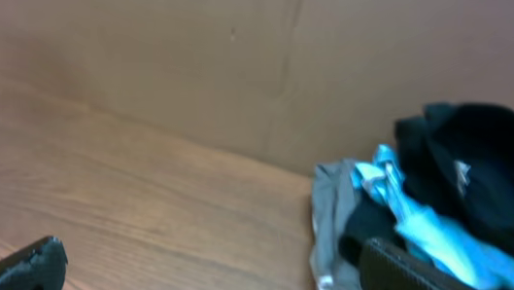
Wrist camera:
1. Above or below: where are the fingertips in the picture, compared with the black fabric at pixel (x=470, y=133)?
below
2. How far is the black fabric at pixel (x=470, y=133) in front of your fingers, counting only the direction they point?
~23.0 cm
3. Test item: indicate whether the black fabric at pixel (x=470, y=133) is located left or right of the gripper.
right
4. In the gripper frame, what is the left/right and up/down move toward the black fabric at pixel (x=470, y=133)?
right: 26.9 cm, down: 6.0 cm
